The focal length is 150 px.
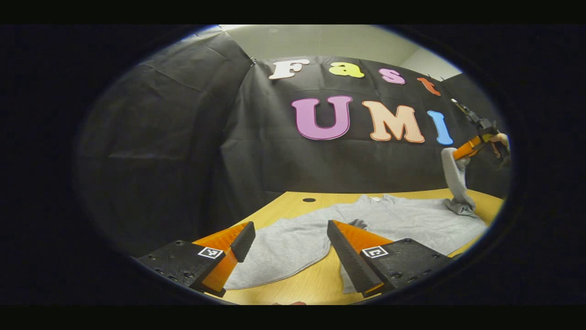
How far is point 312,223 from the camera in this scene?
337 mm

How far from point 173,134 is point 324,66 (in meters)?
0.895

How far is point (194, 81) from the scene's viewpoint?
0.431m

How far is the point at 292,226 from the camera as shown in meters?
0.330

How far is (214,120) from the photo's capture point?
2.124ft

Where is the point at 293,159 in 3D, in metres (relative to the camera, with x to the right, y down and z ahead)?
(0.000, -0.050, 0.719)

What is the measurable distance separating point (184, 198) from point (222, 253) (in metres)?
0.627

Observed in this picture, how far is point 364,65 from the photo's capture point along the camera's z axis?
2.039ft

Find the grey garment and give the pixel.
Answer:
(391,221)

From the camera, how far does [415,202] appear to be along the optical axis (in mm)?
383

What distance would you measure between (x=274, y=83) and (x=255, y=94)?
130 millimetres

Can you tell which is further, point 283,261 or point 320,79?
point 320,79

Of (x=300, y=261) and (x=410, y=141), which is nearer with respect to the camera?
(x=300, y=261)

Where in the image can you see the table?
[320,282]

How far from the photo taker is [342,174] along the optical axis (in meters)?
0.677

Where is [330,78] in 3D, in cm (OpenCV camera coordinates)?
(20.7, -57.6, 66.2)

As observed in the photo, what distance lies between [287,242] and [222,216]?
636mm

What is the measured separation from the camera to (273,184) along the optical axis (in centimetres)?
74.3
